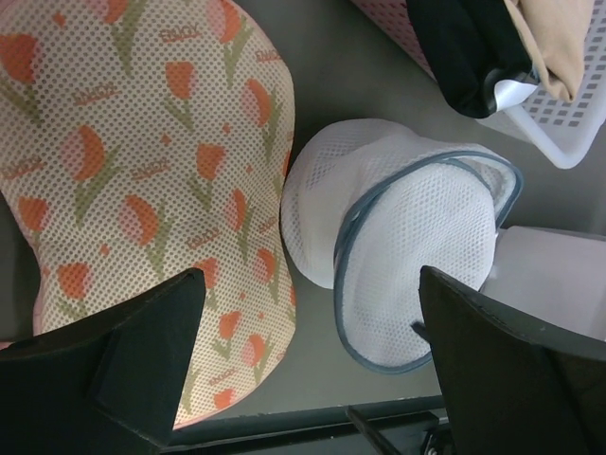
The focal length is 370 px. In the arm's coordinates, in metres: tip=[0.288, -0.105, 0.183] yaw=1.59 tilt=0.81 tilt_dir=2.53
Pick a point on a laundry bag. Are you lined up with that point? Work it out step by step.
Laundry bag: pixel (383, 201)
Going straight down, the gripper lands at: (221, 222)
Gap right in the picture ≈ 0.085 m
Gap up in the picture ≈ 0.014 m
Picture right, in the arm's axes = (cos(yaw), sin(yaw)) = (cos(1.59), sin(1.59)) = (-0.019, 1.000)
Picture up, in the arm's axes = (-sin(yaw), cos(yaw)) = (-1.000, -0.019)
Move = gap right × picture right + gap up × picture up = 0.085 × (-0.019, 1.000) + 0.014 × (-1.000, -0.019) = (-0.016, 0.085) m
New position = tip + move = (0.288, -0.105) + (-0.016, 0.085) = (0.272, -0.020) m
Distance to move = √((-0.016)² + 0.085²) = 0.086 m
Lined up (within 0.02 m)? 0.086 ≥ 0.02, so no
